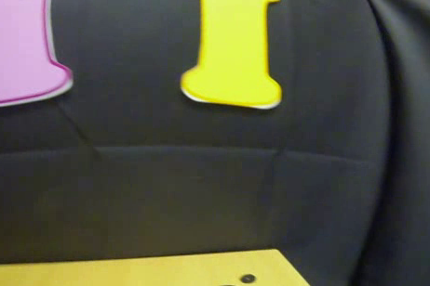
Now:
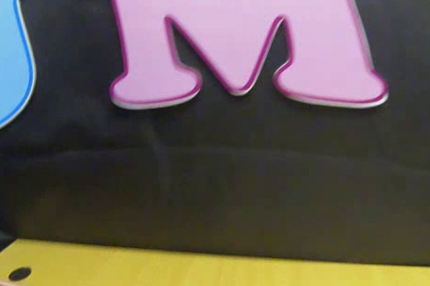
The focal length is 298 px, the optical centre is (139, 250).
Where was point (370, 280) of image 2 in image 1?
[120, 270]
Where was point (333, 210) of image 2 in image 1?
[50, 202]
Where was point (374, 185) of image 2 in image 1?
[84, 169]
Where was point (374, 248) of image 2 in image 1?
[119, 236]
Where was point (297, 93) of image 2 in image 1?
out of view
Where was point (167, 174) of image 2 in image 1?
out of view
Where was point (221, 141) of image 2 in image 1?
out of view
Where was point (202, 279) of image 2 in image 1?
out of view
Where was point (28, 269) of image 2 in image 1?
out of view
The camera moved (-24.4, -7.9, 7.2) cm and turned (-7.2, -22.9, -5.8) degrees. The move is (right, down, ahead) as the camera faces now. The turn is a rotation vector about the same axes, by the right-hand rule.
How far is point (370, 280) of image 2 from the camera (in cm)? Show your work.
In image 1: (120, 270)
Lens distortion: too large to triangulate
Depth by eye ≈ 41.6 cm
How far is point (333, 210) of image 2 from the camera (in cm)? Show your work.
In image 1: (50, 202)
Lens distortion: too large to triangulate
Depth by eye ≈ 38.9 cm
